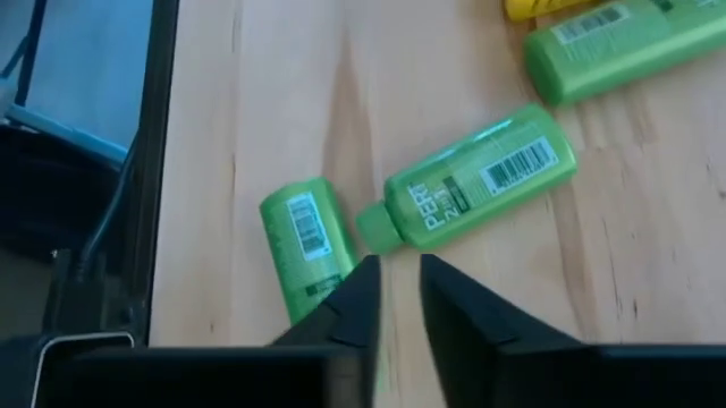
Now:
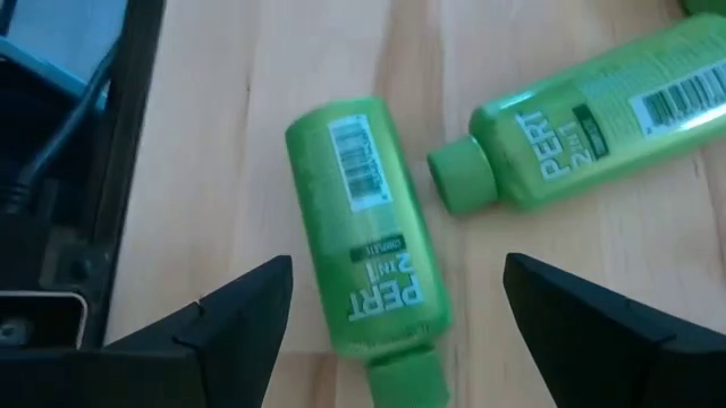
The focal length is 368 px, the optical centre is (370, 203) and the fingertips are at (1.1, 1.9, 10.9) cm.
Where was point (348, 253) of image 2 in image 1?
[305, 289]
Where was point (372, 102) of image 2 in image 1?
[317, 181]
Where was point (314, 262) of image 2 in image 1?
[284, 296]
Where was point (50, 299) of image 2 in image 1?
[110, 338]
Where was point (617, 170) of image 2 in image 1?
[478, 218]
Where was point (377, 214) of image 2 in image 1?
[321, 262]
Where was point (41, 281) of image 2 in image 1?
[101, 325]
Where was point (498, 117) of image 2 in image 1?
[397, 188]
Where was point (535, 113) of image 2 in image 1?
[420, 184]
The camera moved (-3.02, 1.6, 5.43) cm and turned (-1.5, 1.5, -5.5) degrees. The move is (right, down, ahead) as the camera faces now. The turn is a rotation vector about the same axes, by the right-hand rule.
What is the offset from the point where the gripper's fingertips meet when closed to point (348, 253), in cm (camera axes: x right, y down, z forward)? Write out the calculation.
Match in image 1: (305, 289)
Lens distortion: small
With the camera's turn undone = (305, 289) rotated by (1.5, -1.5, 5.5) degrees = (288, 272)
Parallax in x = 288 − 348 = -60 px
Pixels from centre = 288 − 370 = -82 px
Depth = (focal length × move right − pixels from centre × move ahead) / parallax = (368 × (-3.02) − (-82) × 5.43) / (-60) = (-1111.36 − (-445.26)) / (-60) = -666.1 / (-60) = 11.1 cm
Right of the camera = (x − centre x) × depth / focal length = (348 − 370) × 11.1 / 368 = -0.7 cm
Down from the camera = (y − centre y) × depth / focal length = (253 − 203) × 11.1 / 368 = 1.5 cm
From the fingertips = (right, down, depth) − fingertips = (-0.7, 1.5, 11.1) − (1.1, 1.9, 10.9) = (-1.8, -0.4, 0.2) cm
If I closed now, would that point be between the fingertips? yes
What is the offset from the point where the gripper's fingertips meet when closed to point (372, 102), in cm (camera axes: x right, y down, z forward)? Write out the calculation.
Match in image 1: (317, 181)
Lens distortion: small
With the camera's turn undone = (317, 181) rotated by (1.5, -1.5, 5.5) degrees = (310, 166)
Parallax in y = 166 − 102 = 64 px
Pixels from centre = 166 − 203 = -37 px
Depth = (focal length × move down − pixels from centre × move ahead) / parallax = (368 × 1.6 − (-37) × 5.43) / 64 = (588.8 − (-200.91)) / 64 = 789.71 / 64 = 12.3 cm
Right of the camera = (x − centre x) × depth / focal length = (372 − 370) × 12.3 / 368 = 0.1 cm
Down from the camera = (y − centre y) × depth / focal length = (102 − 203) × 12.3 / 368 = -3.4 cm
From the fingertips = (right, down, depth) − fingertips = (0.1, -3.4, 12.3) − (1.1, 1.9, 10.9) = (-1.0, -5.3, 1.4) cm
If I closed now, would that point be between the fingertips? no
